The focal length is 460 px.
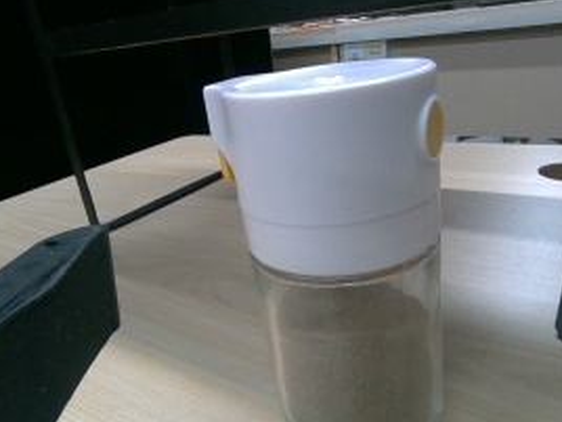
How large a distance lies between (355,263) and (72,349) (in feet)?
0.237

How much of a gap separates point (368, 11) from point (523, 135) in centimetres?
153.8

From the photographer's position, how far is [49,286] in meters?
0.072

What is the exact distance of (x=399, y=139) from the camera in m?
0.112

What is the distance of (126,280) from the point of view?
1.038ft

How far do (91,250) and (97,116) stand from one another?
4.884 ft

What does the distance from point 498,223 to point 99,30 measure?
31.4cm

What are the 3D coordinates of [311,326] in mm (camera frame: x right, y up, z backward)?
(9, -35, -137)

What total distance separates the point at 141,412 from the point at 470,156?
15.57 inches

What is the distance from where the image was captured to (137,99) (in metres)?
1.547

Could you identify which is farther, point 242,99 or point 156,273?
point 156,273

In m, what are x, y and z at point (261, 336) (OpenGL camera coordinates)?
(-0.010, -0.065, -0.238)

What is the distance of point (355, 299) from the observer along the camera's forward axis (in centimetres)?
12.9

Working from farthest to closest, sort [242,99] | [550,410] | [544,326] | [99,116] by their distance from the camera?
[99,116], [544,326], [550,410], [242,99]

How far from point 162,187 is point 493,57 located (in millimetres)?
1382

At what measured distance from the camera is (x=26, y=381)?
67 mm

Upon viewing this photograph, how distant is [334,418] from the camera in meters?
0.150

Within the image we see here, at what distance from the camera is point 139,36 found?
31.2 centimetres

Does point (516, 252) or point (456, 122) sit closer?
point (516, 252)

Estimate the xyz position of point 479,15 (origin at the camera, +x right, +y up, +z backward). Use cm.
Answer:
(64.3, 63.3, -145.3)

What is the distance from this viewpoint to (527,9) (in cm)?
140.3

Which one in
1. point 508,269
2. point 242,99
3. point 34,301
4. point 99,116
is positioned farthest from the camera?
point 99,116

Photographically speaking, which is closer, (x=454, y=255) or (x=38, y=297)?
(x=38, y=297)
